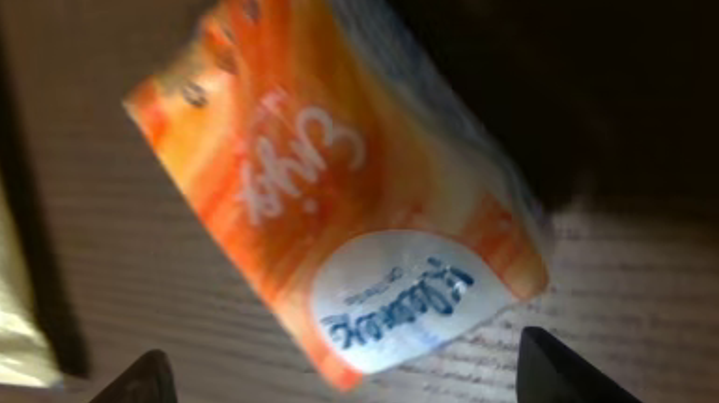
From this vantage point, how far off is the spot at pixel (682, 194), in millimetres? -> ~114 mm.
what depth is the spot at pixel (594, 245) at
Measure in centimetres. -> ~12.2 cm.
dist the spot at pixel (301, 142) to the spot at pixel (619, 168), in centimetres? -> ~6.1 cm.
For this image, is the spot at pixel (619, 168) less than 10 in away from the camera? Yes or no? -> Yes.
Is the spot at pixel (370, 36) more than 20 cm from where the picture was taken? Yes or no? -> No.
